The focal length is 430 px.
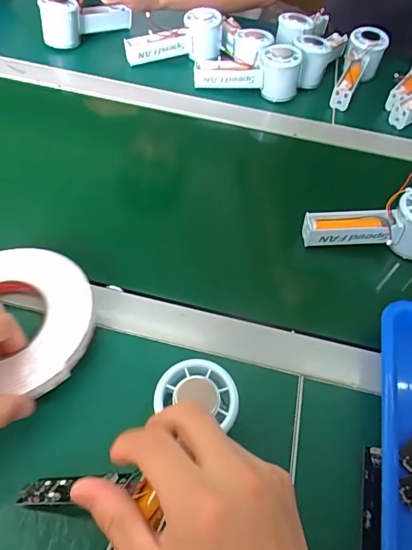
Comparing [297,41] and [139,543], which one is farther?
[297,41]

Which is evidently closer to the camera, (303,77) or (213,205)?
(303,77)

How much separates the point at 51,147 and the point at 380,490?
1.094m

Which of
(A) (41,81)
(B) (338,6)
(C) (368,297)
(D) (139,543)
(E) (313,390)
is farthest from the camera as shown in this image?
(B) (338,6)

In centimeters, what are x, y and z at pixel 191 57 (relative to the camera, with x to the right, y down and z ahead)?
(-2.4, -34.9, 69.2)

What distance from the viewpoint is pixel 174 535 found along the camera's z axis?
0.636ft

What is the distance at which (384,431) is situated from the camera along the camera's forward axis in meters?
0.343

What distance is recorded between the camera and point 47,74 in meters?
0.628

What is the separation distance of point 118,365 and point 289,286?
0.235 metres

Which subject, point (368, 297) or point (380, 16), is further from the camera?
point (380, 16)

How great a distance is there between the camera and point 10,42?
674 millimetres

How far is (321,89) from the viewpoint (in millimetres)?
710

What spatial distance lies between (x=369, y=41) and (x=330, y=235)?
15.89 inches

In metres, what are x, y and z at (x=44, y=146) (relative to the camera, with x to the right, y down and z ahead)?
(-0.423, -0.337, 1.133)

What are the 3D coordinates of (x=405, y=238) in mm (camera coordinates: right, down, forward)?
(213, -39, 462)

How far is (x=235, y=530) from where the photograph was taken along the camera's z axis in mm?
190

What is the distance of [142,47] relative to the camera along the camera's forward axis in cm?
65.6

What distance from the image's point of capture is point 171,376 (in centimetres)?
30.4

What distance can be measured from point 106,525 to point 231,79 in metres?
0.590

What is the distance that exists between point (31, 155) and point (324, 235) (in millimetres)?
949

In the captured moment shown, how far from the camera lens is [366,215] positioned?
1.532 feet

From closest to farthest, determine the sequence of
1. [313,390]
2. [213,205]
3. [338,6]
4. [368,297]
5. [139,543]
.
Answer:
[139,543]
[313,390]
[368,297]
[338,6]
[213,205]

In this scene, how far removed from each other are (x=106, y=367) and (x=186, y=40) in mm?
520
